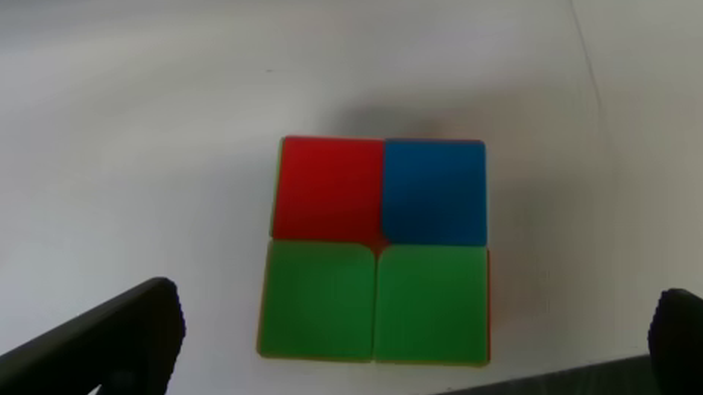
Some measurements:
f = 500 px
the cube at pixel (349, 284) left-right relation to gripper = left
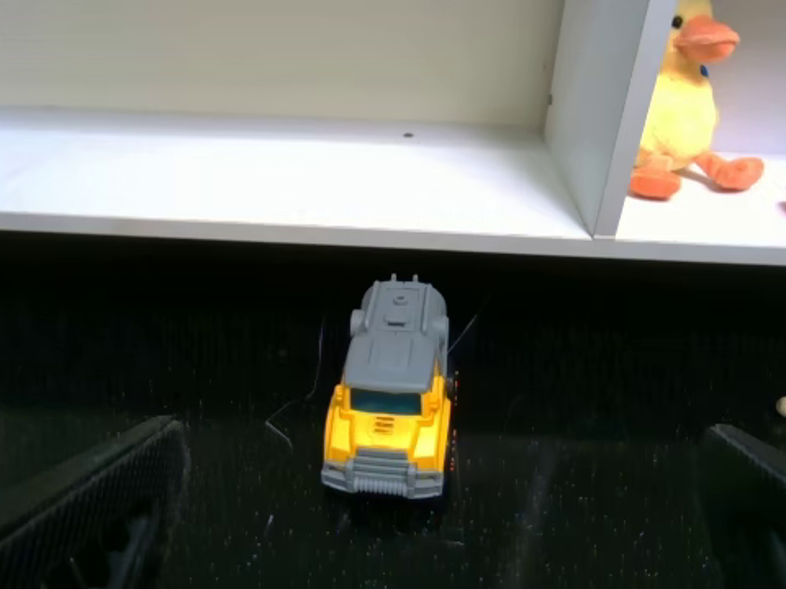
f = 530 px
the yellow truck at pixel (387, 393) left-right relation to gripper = left
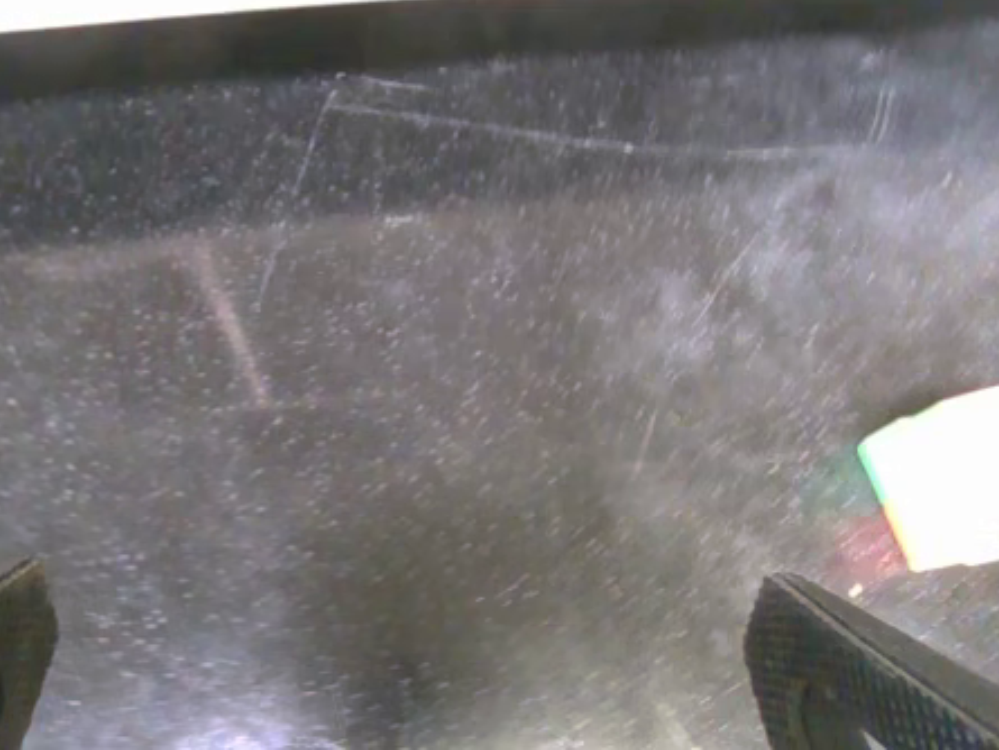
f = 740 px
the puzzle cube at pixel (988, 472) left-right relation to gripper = right
